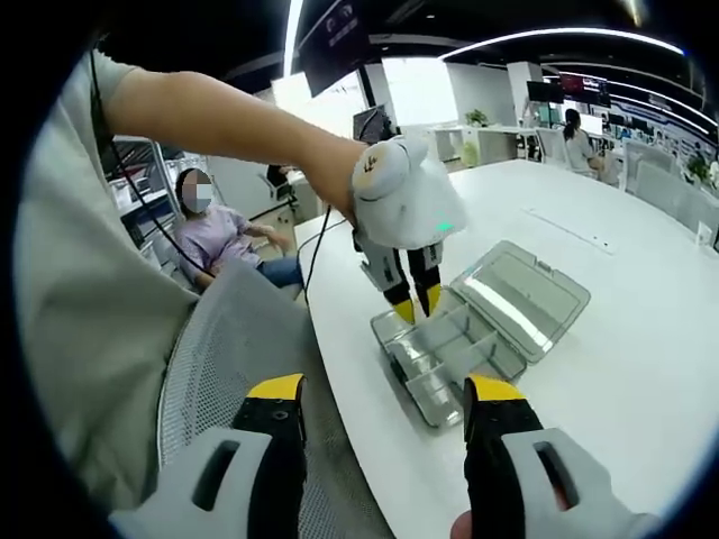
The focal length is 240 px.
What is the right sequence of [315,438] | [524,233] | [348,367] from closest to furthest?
[315,438] → [348,367] → [524,233]

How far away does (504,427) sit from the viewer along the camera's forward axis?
0.060 metres

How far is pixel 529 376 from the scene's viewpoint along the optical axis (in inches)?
8.54

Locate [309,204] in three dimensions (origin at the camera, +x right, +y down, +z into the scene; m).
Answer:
(-0.762, -0.770, 2.506)

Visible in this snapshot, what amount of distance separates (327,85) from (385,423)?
118.4 centimetres

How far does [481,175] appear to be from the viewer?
2.846 feet

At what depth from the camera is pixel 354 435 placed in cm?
21.7

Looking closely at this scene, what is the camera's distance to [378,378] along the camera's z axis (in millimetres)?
274

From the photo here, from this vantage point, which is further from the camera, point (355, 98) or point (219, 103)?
point (355, 98)

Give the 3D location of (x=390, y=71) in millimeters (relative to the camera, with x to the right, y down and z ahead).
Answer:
(250, -3935, 3352)

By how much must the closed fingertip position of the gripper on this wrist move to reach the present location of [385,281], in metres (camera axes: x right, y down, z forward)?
(-0.003, -0.048, 0.101)

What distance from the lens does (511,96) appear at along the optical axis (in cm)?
389.5

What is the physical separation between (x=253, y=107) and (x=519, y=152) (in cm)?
478.4

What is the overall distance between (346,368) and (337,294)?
0.543ft

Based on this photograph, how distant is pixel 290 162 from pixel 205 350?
0.211 m

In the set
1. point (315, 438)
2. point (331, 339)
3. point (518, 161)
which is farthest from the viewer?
point (518, 161)

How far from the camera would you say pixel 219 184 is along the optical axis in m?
3.303

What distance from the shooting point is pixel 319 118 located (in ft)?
11.139

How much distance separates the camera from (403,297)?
0.801 feet

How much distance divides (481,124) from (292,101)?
3.394 metres

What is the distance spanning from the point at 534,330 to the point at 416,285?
0.149m

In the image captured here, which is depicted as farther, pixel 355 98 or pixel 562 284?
pixel 355 98

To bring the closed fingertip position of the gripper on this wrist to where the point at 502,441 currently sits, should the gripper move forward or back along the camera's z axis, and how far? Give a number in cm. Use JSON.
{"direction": "back", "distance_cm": 7.5}

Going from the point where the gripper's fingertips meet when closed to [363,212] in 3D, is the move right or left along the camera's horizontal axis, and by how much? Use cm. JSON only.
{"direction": "left", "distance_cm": 2.0}

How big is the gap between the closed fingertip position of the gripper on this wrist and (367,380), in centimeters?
17.0

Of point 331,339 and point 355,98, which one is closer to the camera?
point 331,339

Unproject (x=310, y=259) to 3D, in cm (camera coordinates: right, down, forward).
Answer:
(-16.6, -3.4, 57.2)
